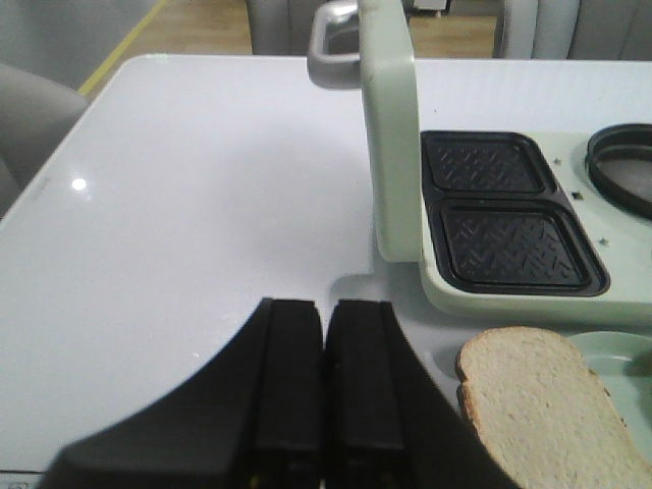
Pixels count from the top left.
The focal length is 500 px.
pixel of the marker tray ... not visible
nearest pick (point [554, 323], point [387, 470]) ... point [387, 470]
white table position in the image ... [205, 204]
